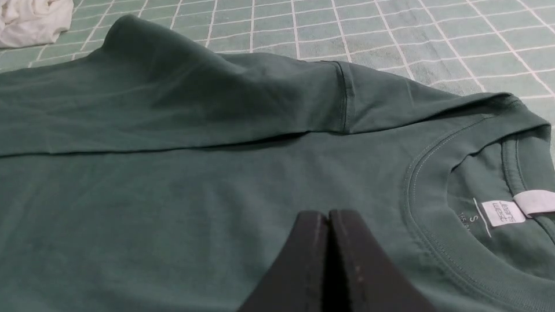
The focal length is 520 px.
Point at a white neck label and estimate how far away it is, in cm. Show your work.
Pixel: (508, 212)
Opposite edges: (486, 215), (519, 209)
Size in the image = √((519 - 486)² + (215 - 209)²) = 34 px
Real size ≈ 2.0 cm
Depth = focal length × real size / size in the image = 520 × 2.0 / 34 = 30.6 cm
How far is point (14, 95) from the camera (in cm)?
51.8
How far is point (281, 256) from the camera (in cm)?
9.3
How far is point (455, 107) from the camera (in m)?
0.410
